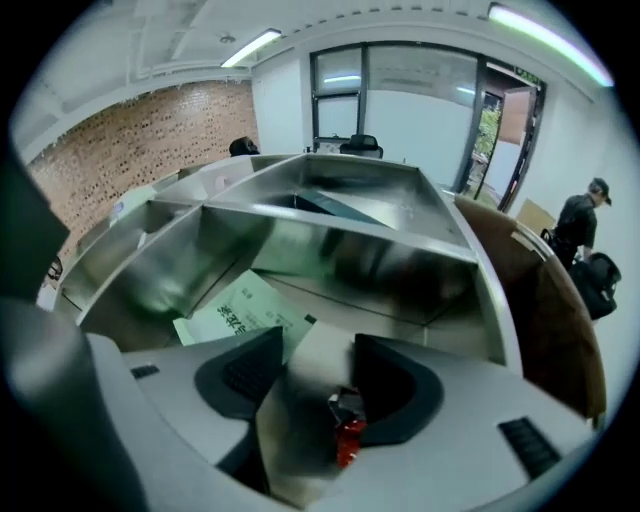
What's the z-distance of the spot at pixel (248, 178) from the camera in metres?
0.16 metres

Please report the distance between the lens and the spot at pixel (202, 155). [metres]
2.21 metres

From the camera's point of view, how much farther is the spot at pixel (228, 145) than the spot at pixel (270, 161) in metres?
2.18 metres

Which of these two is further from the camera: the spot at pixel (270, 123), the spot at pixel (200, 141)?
the spot at pixel (270, 123)

